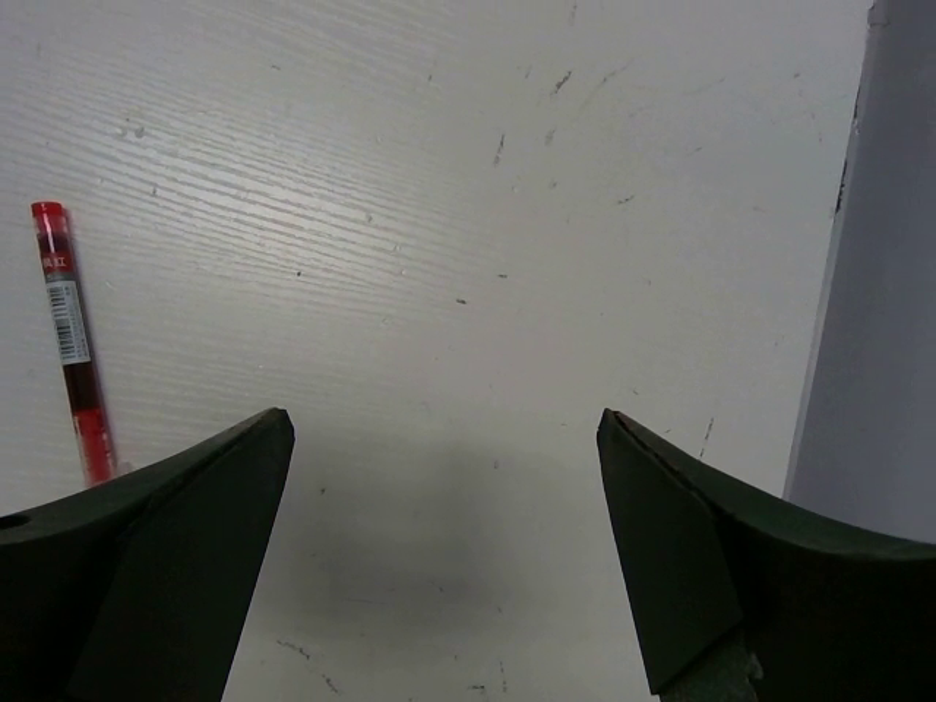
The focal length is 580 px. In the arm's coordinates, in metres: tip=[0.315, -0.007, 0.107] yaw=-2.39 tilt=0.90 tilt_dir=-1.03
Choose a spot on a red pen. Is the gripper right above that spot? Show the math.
Red pen: pixel (50, 218)
Spot straight below the gripper: (395, 396)
Error right in the picture ≈ -0.125 m
Error up in the picture ≈ 0.066 m
Picture right, in the arm's axes = (cos(yaw), sin(yaw)) = (cos(-2.39), sin(-2.39)) = (-0.731, -0.683)
Picture up, in the arm's axes = (-sin(yaw), cos(yaw)) = (0.683, -0.731)
Move = error right · picture right + error up · picture up = -0.125 · (-0.731, -0.683) + 0.066 · (0.683, -0.731) = (0.136, 0.037) m
Target = tip + move = (0.315, -0.007) + (0.136, 0.037) = (0.451, 0.030) m
Length of the move = √(0.136² + 0.037²) = 0.141 m
Lined up (within 0.02 m)? 0.141 ≥ 0.02, so no
